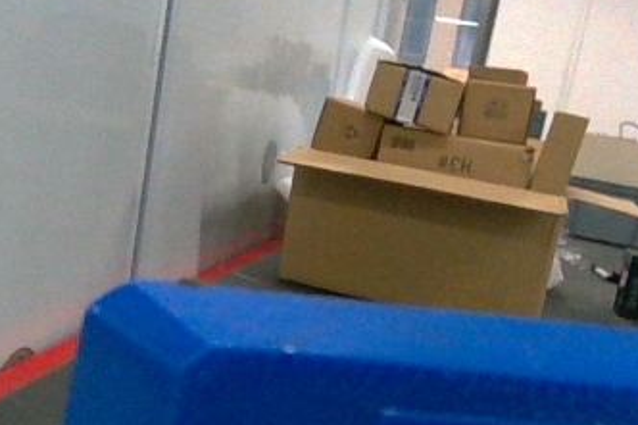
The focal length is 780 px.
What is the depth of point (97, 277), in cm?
108.4
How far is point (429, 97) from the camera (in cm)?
134.4
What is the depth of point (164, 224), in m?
1.267
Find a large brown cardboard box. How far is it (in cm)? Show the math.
Pixel: (496, 110)
Edges: (461, 107), (530, 116)
Span in the image = sqrt((530 - 461)**2 + (116 - 107)**2) = 70 px
Actual span ~ 11.7 cm
Depth = focal length * actual span / span in the image = 780 * 11.7 / 70 = 130.4 cm
